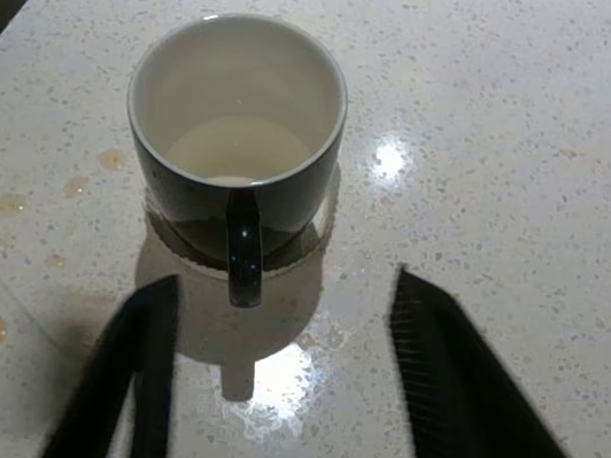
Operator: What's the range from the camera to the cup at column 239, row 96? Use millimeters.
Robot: Roughly 349 mm from the viewpoint.
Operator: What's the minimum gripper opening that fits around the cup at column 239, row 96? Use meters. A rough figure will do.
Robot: I'd put it at 0.09 m.
